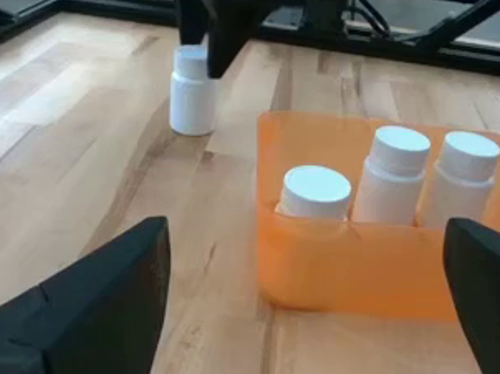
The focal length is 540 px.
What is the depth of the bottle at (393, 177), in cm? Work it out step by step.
True size ≈ 3.7 cm
Edge pixels: (364, 170), (422, 185)
Size in pixels = √((422 - 364)² + (185 - 170)²) = 60 px
Distance = focal length · true size / size in pixels = 540 · 3.7 / 60 = 33.3 cm
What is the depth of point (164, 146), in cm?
43.2
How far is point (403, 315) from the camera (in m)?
0.300
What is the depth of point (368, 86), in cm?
59.3
